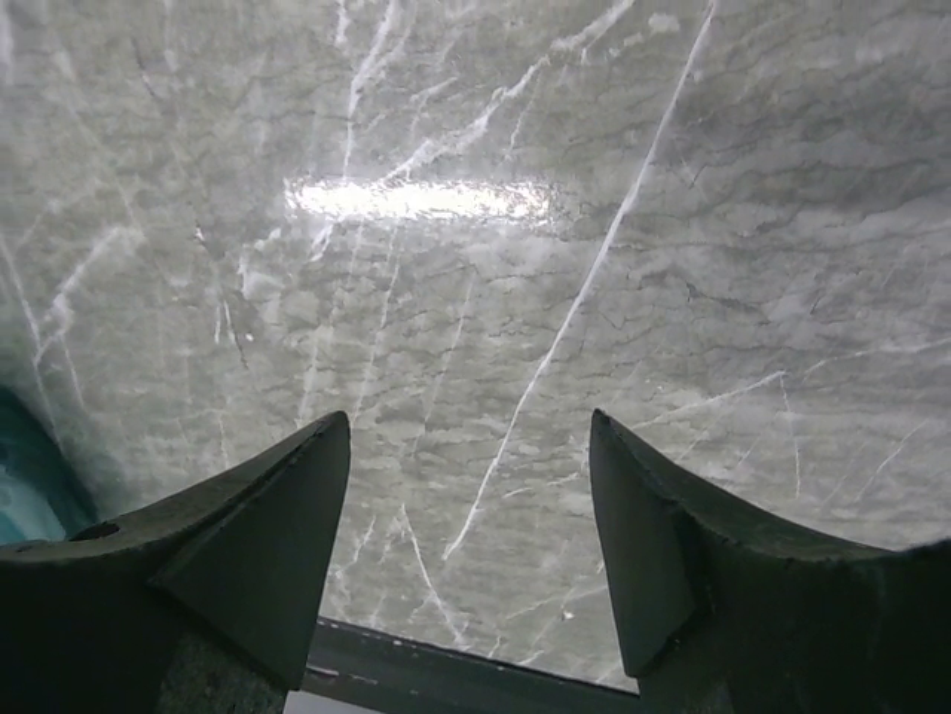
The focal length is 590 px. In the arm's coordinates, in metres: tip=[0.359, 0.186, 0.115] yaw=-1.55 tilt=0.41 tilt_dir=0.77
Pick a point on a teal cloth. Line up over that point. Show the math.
Teal cloth: pixel (45, 502)
Going straight down, the gripper lands at: (549, 266)
Gap right in the image ~ -0.331 m
Gap up in the image ~ -0.200 m
Image right, in the arm's axes = (cos(yaw), sin(yaw)) = (cos(-1.55), sin(-1.55)) = (0.021, -1.000)
Image up, in the arm's axes = (-sin(yaw), cos(yaw)) = (1.000, 0.021)
Move = gap right * image right + gap up * image up = -0.331 * (0.021, -1.000) + (-0.200) * (1.000, 0.021) = (-0.207, 0.327) m
Target = tip + move = (0.359, 0.186) + (-0.207, 0.327) = (0.152, 0.513) m
Length of the move = sqrt((-0.207)**2 + 0.327**2) = 0.387 m
Lined up to begin with (within 0.02 m)? 0.387 >= 0.02, so no
